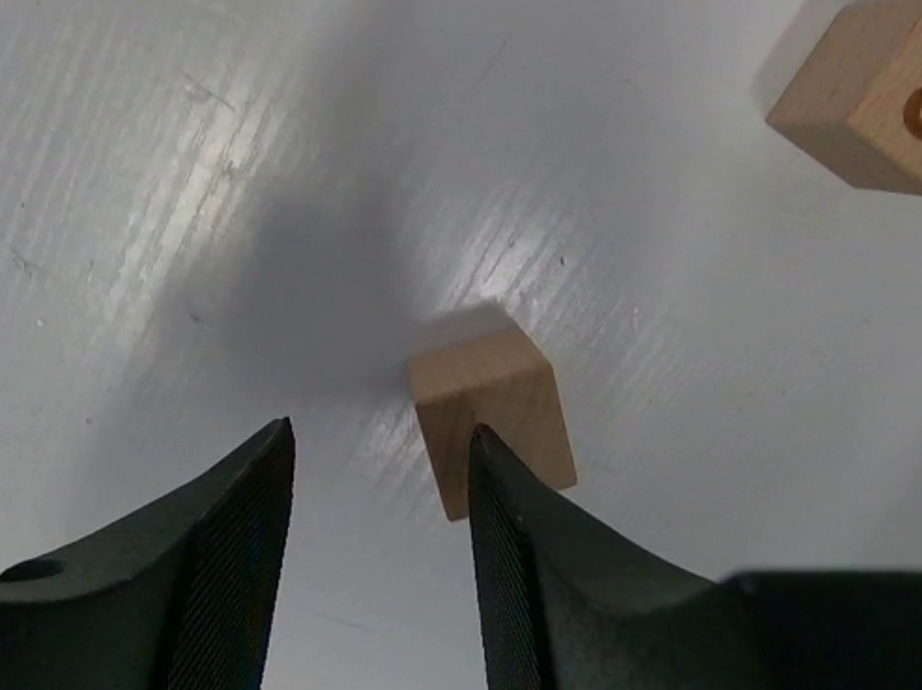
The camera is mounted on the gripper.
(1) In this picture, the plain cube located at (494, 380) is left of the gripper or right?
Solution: right
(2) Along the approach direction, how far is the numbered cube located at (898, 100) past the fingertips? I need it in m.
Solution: roughly 0.047 m
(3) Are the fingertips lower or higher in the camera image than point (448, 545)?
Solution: higher
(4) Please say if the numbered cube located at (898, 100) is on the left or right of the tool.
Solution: right
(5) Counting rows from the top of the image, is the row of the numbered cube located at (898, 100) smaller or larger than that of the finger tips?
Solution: smaller
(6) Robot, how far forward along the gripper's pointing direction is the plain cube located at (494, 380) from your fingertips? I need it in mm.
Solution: roughly 10 mm
